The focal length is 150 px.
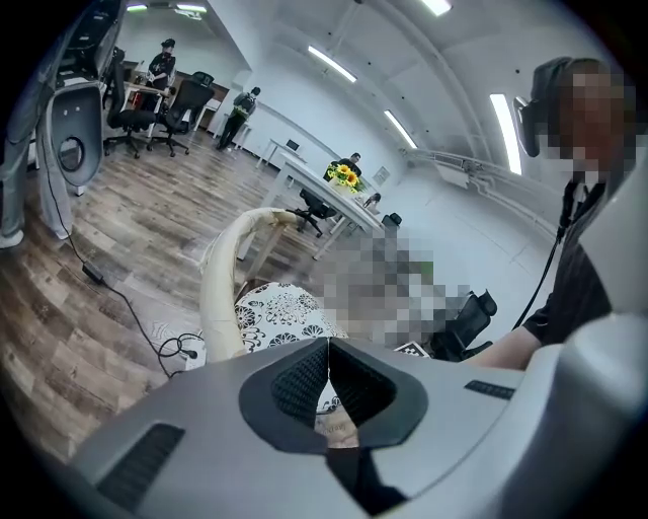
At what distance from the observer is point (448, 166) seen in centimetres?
267.8

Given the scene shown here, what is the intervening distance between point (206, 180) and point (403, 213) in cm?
466.8

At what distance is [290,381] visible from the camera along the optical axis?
0.243ft

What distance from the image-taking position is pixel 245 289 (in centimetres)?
45.6

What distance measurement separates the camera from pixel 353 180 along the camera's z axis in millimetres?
893

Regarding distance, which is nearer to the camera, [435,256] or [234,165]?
[234,165]

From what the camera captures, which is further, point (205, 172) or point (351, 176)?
point (205, 172)

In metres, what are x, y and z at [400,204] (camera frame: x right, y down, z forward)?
(2.323, -1.834, 4.393)

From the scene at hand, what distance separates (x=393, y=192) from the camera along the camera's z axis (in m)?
4.800

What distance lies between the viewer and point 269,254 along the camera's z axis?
132.1 cm

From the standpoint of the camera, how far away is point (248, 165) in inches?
111.82

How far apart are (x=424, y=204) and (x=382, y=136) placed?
251.7 centimetres

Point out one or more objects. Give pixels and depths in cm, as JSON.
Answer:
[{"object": "chair", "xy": [219, 284], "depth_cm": 12.9}]

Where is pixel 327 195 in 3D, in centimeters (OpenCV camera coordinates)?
(0.6, -39.8, 86.2)

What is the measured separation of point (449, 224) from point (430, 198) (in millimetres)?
1066

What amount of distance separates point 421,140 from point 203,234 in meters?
5.037

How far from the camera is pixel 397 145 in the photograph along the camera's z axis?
13.179 ft

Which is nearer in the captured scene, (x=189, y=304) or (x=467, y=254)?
(x=189, y=304)
